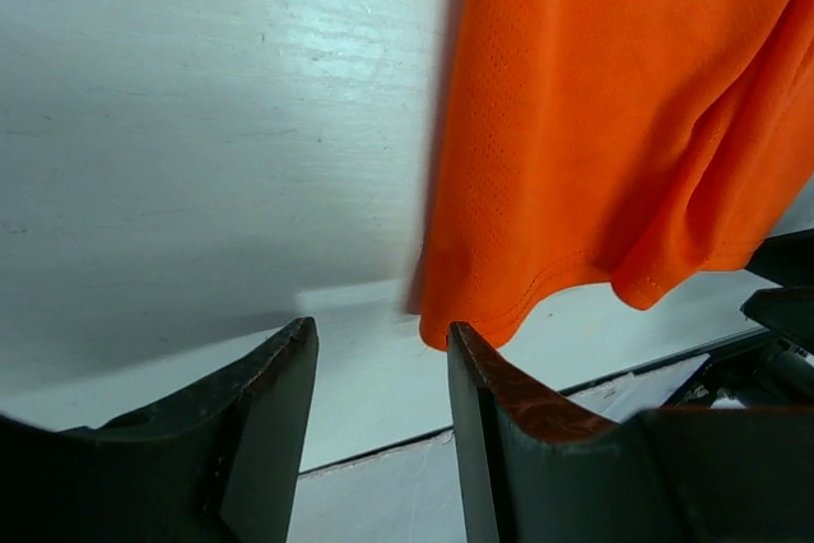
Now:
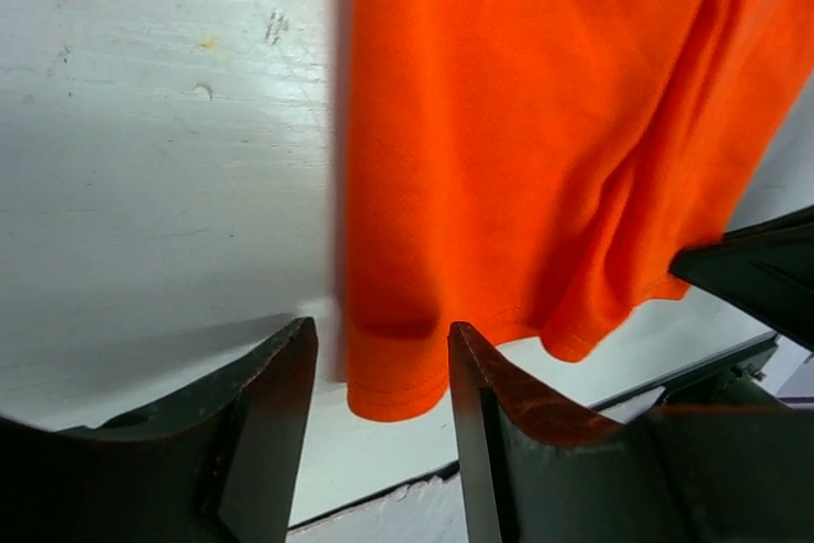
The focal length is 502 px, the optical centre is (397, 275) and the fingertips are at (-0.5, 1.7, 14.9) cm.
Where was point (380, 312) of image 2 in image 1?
[467, 241]
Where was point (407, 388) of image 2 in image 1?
[484, 320]
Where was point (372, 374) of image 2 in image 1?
[451, 304]
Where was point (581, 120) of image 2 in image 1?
[686, 45]
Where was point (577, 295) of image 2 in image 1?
[656, 237]
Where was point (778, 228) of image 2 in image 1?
out of view
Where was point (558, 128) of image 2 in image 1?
[662, 52]
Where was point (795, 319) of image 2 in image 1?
out of view
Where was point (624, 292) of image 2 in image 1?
[707, 235]
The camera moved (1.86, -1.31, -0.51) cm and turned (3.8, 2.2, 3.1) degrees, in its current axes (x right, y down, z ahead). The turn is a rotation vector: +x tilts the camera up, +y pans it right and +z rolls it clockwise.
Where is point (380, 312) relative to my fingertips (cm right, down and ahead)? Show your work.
Match in image 1: (467, 241)
Lens distortion: small
Without the rotation = (467, 241) rotated by (-3.8, -2.2, -3.1) degrees = (446, 271)
Disparity in x = 446 − 380 = 66 px
Pixels from centre = 446 − 397 = 49 px
Depth = (focal length × move right − pixels from centre × move ahead) ÷ disparity = (502 × 1.86 − 49 × (-0.51)) ÷ 66 = (933.72 − (-24.99)) ÷ 66 = 958.71 ÷ 66 = 14.5 cm
Right of the camera = (x − centre x) × depth ÷ focal length = (380 − 397) × 14.5 ÷ 502 = -0.5 cm
Down from the camera = (y − centre y) × depth ÷ focal length = (312 − 275) × 14.5 ÷ 502 = 1.1 cm
Offset = (right, down, depth) − fingertips = (-0.5, 1.1, 14.5) − (-0.5, 1.7, 14.9) = (0.0, -0.6, -0.4) cm
Between the fingers? yes
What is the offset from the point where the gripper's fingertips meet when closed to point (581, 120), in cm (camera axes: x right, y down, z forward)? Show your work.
Match in image 1: (686, 45)
Lens distortion: small
Without the rotation = (686, 45) rotated by (-3.8, -2.2, -3.1) degrees = (642, 74)
Disparity in x = 642 − 581 = 61 px
Pixels from centre = 642 − 397 = 245 px
Depth = (focal length × move right − pixels from centre × move ahead) ÷ disparity = (502 × 1.86 − 245 × (-0.51)) ÷ 61 = (933.72 − (-124.95)) ÷ 61 = 1058.67 ÷ 61 = 17.4 cm
Right of the camera = (x − centre x) × depth ÷ focal length = (581 − 397) × 17.4 ÷ 502 = 6.4 cm
Down from the camera = (y − centre y) × depth ÷ focal length = (120 − 275) × 17.4 ÷ 502 = -5.4 cm
Offset = (right, down, depth) − fingertips = (6.4, -5.4, 17.4) − (-0.5, 1.7, 14.9) = (6.9, -7.1, 2.5) cm
Between the fingers? no
